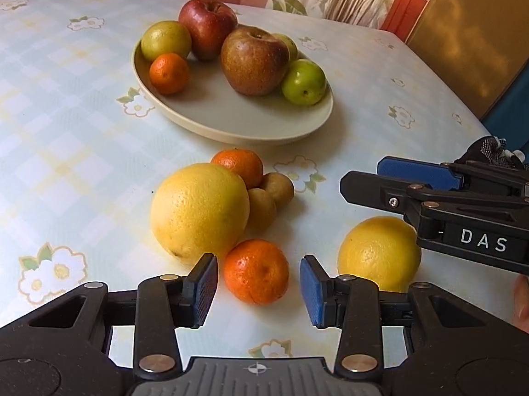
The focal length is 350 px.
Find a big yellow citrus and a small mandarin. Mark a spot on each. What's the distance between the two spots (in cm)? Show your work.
Big yellow citrus: pixel (198, 215), depth ≈ 17.4 cm
Small mandarin: pixel (169, 73), depth ≈ 27.0 cm
Difference across the image ≈ 11.6 cm
Depth difference = 27.0 - 17.4 = 9.6 cm
Total distance = √(difference across the image² + depth difference²) = √(11.6² + 9.6²) = 15.1 cm
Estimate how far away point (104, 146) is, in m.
0.24
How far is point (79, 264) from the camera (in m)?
0.18
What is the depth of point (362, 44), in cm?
52.9
